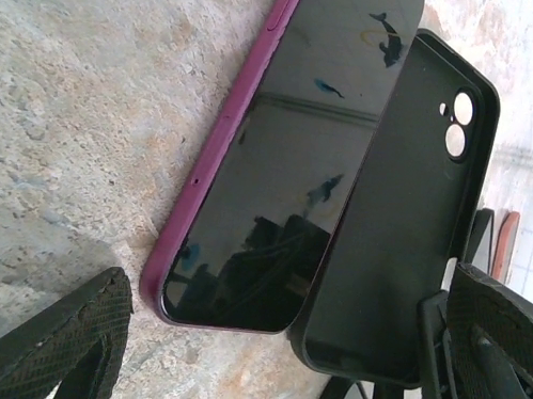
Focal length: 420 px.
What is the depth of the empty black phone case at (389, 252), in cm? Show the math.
Physical size ≈ 15.4 cm
Endpoints: (348, 377), (456, 54)
Apparent size = √((456 - 348)² + (377 - 54)²) = 341 px
Distance = focal length × physical size / apparent size = 420 × 15.4 / 341 = 19.0 cm
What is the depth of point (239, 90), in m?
0.109
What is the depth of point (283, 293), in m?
0.139
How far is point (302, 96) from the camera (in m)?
0.123
